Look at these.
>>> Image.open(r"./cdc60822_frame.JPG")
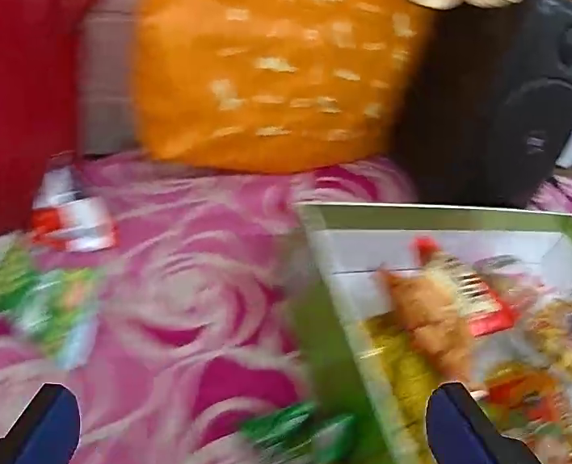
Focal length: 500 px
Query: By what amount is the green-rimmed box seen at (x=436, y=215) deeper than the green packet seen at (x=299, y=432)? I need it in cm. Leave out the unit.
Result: 10.5
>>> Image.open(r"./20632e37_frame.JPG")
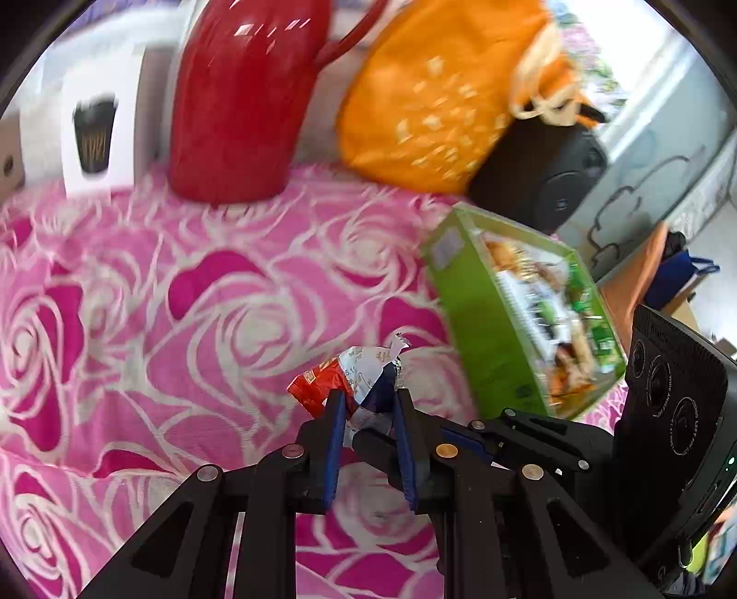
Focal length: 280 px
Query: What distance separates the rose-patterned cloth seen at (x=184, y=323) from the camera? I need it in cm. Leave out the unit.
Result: 14.9
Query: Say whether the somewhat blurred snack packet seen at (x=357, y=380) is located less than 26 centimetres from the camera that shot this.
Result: Yes
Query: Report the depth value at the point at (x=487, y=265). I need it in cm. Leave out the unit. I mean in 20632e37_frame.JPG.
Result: 20.5
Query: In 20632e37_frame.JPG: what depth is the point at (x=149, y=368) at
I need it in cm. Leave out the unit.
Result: 12.6
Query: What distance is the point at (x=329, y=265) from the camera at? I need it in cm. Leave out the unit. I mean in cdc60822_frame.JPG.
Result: 26.3
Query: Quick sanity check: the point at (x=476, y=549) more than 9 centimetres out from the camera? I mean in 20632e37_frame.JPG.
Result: No
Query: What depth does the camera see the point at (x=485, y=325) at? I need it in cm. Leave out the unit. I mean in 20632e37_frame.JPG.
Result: 21.1
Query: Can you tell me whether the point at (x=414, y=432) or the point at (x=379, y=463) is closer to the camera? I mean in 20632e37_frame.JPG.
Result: point at (x=414, y=432)
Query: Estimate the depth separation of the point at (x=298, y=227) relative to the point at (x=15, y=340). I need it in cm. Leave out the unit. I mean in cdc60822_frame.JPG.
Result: 5.4
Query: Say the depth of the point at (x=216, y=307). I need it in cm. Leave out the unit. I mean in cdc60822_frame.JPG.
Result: 30.5
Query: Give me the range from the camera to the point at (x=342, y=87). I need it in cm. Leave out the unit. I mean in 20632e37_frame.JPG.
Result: 25.4
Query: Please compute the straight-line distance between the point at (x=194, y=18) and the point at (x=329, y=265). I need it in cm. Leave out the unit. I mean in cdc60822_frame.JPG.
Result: 17.0
